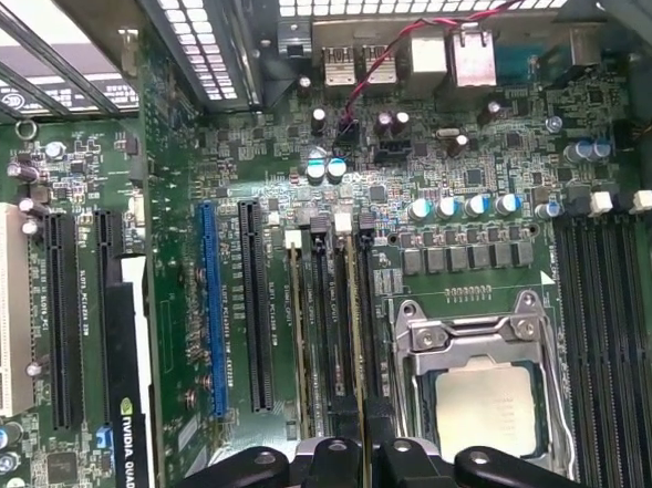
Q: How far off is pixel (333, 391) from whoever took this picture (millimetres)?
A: 188mm.
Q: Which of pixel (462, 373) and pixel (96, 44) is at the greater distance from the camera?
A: Pixel (462, 373).
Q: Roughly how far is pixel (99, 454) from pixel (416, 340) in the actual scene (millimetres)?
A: 145mm.
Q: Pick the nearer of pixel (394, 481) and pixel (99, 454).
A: Pixel (394, 481).
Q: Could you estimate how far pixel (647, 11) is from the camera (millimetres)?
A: 152mm.
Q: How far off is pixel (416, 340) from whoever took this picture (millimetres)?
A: 192mm.
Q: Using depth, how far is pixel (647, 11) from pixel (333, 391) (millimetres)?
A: 186mm.
